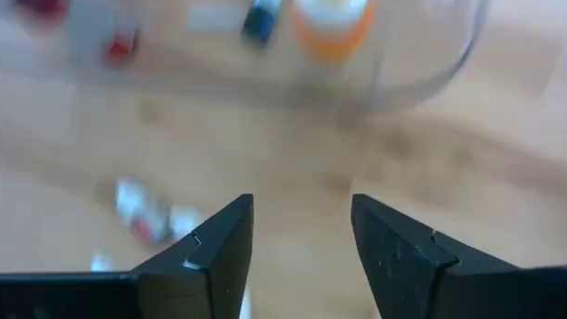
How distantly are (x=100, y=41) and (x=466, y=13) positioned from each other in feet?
0.858

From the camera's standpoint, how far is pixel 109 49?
224 millimetres

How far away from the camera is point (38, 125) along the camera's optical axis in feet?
0.748

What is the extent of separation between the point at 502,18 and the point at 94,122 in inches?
11.58

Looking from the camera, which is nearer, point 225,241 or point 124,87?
point 225,241

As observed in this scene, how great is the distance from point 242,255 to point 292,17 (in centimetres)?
17.9

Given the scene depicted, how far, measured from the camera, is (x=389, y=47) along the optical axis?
20.2 cm

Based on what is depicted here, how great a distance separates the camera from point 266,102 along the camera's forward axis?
210 millimetres

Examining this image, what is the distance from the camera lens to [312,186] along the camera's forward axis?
0.205 m

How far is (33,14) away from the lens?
231 millimetres

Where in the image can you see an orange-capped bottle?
(333, 21)

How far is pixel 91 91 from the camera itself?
22.4cm

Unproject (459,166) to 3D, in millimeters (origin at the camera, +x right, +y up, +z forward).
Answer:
(115, -4, 195)

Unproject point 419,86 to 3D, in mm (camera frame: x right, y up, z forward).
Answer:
(91, 49, 199)

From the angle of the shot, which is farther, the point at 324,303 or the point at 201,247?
the point at 324,303

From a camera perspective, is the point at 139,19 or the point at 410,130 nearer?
the point at 410,130

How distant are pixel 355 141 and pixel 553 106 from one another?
0.126 m

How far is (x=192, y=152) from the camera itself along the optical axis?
21.4 cm
